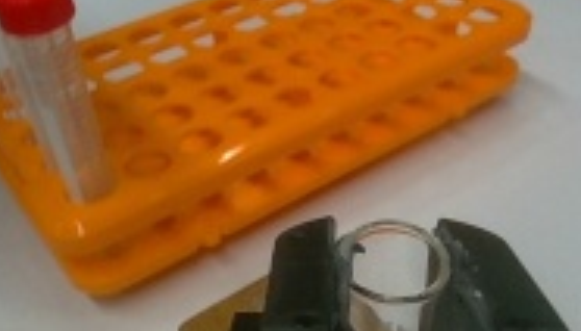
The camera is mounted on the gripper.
Input: Where along the depth axis is the surface at 260,29, counting from the camera? I need it in inches.
Output: 13.0 inches
Input: Report the point-to-point distance between the surface at 317,163 and the surface at 513,151. I need it in inches.
Output: 3.9 inches
Input: Checking: how far is the surface at 317,163 from my camera right now? I need it in inches.
Output: 11.3 inches
Input: Need to know the nearer one: the surface at 145,138 or the surface at 513,151.
Output: The surface at 145,138
Input: does the camera sit more than 5 inches from the surface at 129,279
Answer yes or no.
Output: Yes
Input: Could you check if the surface at 126,323 is closer to the camera than 5 inches? Answer yes or no.
Output: No
Input: distance camera the surface at 139,173
I need it in inches.
Output: 9.9 inches
Input: What is the Euclidean distance between the surface at 129,279 and the surface at 139,173? I need it in inches.
Output: 1.5 inches
